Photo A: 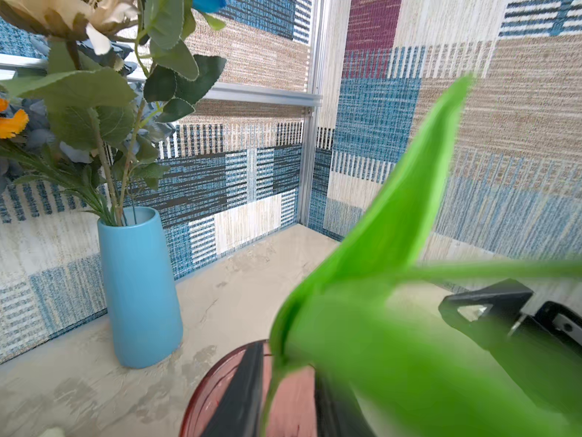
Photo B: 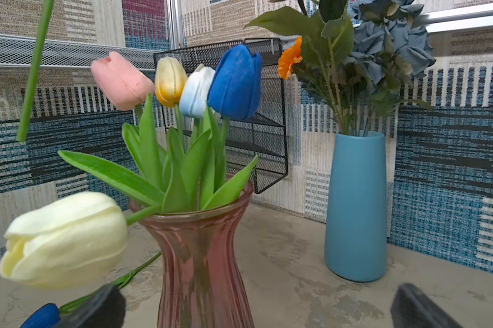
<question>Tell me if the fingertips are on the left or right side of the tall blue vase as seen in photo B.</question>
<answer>Left.</answer>
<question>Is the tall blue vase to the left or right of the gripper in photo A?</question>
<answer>Left.</answer>
